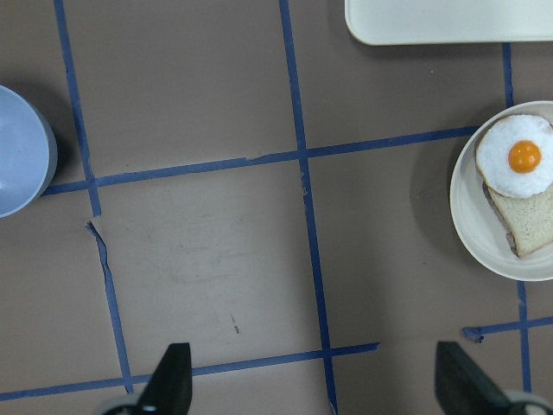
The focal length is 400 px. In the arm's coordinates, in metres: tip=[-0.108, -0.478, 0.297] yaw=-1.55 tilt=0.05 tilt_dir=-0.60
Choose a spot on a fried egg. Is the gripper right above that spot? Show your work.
Fried egg: pixel (515, 149)
Where the gripper would land: (283, 240)
Gap right in the image ≈ 0.248 m
Gap up in the image ≈ 0.099 m
Image right, in the arm's axes = (cos(yaw), sin(yaw)) = (cos(-1.55), sin(-1.55)) = (0.021, -1.000)
Image up, in the arm's axes = (-sin(yaw), cos(yaw)) = (1.000, 0.021)
Move = gap right × image right + gap up × image up = 0.248 × (0.021, -1.000) + 0.099 × (1.000, 0.021) = (0.104, -0.246) m
Goal = tip + move = (-0.108, -0.478) + (0.104, -0.246) = (-0.004, -0.724) m
Distance to move = √(0.104² + (-0.246)²) = 0.267 m
Lined up (within 0.02 m)? 0.267 ≥ 0.02, so no
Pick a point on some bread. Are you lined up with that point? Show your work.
Bread: pixel (527, 218)
Where the gripper would land: (283, 240)
Gap right in the image ≈ 0.274 m
Gap up in the image ≈ 0.022 m
Image right, in the arm's axes = (cos(yaw), sin(yaw)) = (cos(-1.55), sin(-1.55)) = (0.021, -1.000)
Image up, in the arm's axes = (-sin(yaw), cos(yaw)) = (1.000, 0.021)
Move = gap right × image right + gap up × image up = 0.274 × (0.021, -1.000) + 0.022 × (1.000, 0.021) = (0.028, -0.274) m
Goal = tip + move = (-0.108, -0.478) + (0.028, -0.274) = (-0.080, -0.752) m
Distance to move = √(0.028² + (-0.274)²) = 0.275 m
Lined up (within 0.02 m)? 0.275 ≥ 0.02, so no
